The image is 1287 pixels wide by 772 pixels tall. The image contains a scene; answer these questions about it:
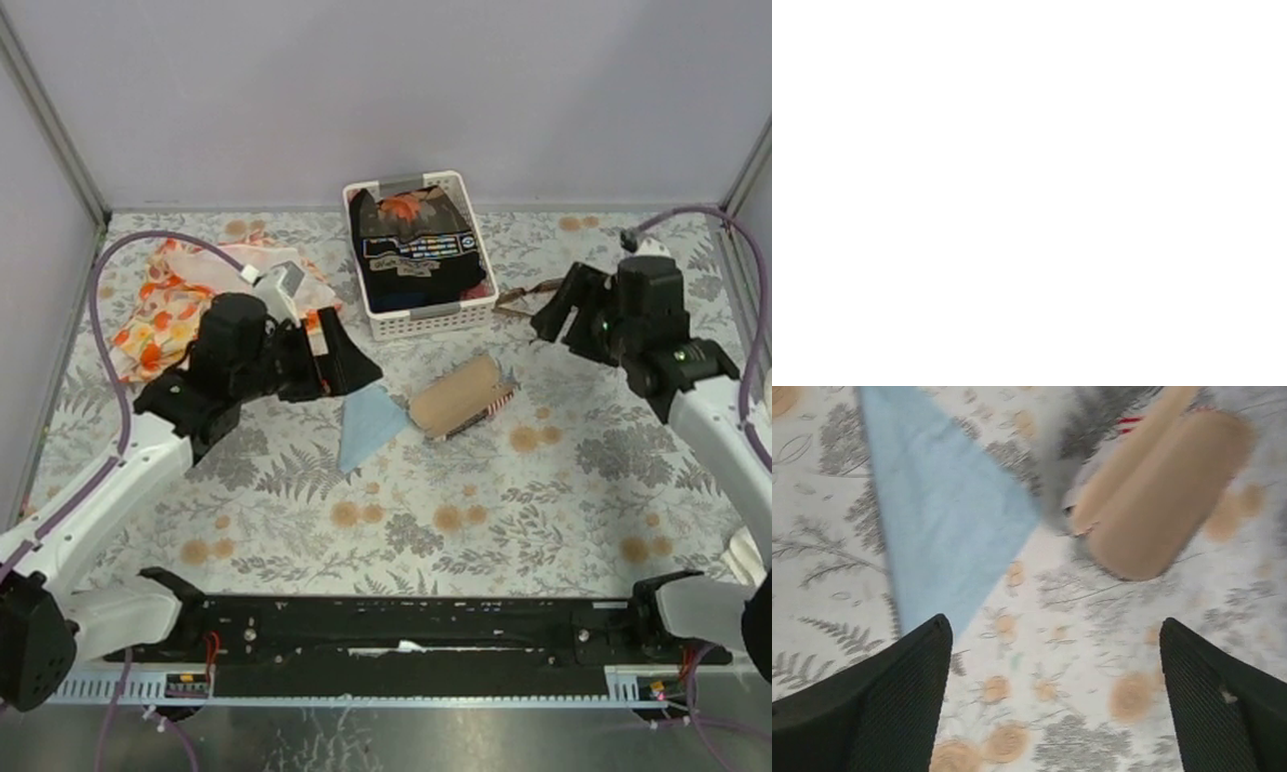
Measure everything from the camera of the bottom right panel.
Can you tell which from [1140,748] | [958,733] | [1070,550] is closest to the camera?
[958,733]

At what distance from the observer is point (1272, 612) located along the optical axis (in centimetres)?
42.9

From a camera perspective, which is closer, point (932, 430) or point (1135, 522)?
point (932, 430)

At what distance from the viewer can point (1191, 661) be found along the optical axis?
11.4 centimetres

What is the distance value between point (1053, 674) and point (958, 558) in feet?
0.353

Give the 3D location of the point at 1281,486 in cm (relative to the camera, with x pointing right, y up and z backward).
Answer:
(23.8, 8.7, -41.7)

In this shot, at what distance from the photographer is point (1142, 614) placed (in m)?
0.357

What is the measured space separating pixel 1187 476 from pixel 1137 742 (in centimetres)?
21.0

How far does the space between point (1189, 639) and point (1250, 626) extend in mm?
340

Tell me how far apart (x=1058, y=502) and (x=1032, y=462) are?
1.25 inches

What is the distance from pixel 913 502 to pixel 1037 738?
180mm

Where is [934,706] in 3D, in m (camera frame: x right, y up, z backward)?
(-0.026, -0.035, -0.132)

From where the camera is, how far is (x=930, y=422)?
0.893 ft

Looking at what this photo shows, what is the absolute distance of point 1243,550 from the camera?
15.81 inches

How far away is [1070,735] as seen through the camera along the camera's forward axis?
13.35 inches

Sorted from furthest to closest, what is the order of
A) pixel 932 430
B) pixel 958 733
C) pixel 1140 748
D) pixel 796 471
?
pixel 1140 748
pixel 958 733
pixel 932 430
pixel 796 471

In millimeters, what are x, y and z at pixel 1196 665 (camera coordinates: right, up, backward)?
(40, -21, -109)

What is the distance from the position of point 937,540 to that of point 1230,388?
10.98 inches

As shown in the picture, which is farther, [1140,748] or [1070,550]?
[1140,748]

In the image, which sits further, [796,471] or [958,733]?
[958,733]

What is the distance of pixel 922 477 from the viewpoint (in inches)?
10.76

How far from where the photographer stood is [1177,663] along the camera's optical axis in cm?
12.6

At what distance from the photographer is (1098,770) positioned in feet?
1.161
